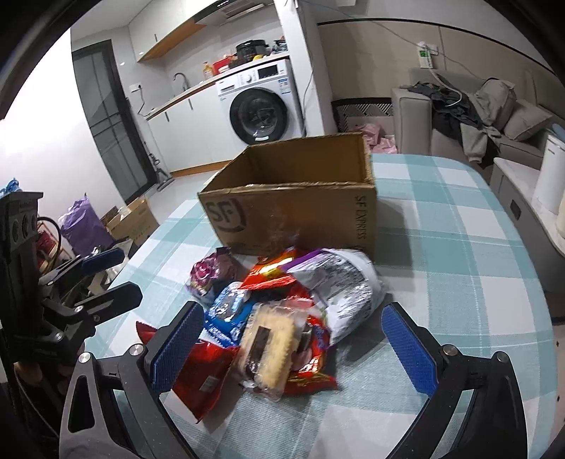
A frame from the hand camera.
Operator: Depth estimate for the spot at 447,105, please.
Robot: 36.0 inches
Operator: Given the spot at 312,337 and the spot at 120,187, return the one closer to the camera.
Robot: the spot at 312,337
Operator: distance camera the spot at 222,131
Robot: 80.4 inches
